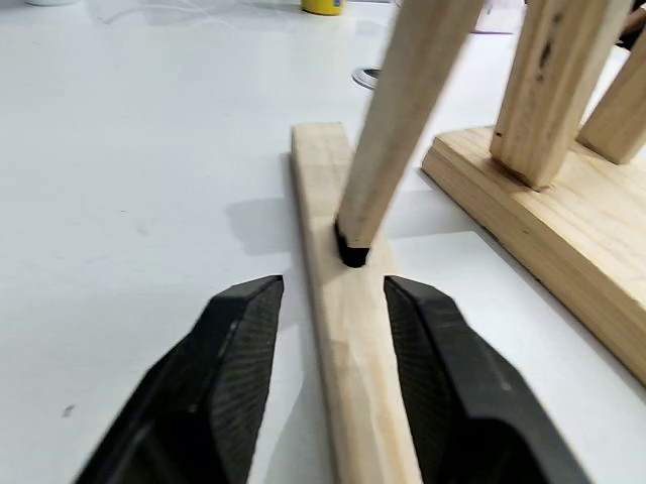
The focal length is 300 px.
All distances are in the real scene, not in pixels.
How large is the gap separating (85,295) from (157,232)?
42 millimetres

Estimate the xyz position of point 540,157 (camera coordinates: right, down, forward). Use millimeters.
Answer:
(106, -54, 155)

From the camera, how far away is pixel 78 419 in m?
0.099

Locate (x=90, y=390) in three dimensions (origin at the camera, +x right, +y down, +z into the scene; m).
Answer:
(-0.082, 0.043, 0.105)

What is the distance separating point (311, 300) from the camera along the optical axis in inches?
5.38

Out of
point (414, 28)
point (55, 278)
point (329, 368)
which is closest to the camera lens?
point (414, 28)

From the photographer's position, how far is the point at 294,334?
0.412 feet

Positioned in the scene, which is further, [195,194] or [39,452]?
[195,194]

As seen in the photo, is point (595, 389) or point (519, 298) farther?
point (519, 298)

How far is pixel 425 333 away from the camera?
2.46 inches

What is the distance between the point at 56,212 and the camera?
154 millimetres

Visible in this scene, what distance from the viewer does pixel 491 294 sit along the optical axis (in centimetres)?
15.0

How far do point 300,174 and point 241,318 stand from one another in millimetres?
121

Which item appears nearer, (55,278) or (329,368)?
(329,368)

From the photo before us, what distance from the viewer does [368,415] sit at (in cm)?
9.5

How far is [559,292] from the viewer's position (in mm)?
150

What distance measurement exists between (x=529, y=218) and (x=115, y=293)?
0.197 m

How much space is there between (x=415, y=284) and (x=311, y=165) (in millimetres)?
115

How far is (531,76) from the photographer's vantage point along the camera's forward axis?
14.0 cm

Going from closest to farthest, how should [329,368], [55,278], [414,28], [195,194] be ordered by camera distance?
[414,28] → [329,368] → [55,278] → [195,194]

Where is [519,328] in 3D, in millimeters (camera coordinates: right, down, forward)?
(86, 29, 140)

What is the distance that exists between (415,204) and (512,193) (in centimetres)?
5.1

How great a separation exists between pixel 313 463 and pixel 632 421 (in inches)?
4.99
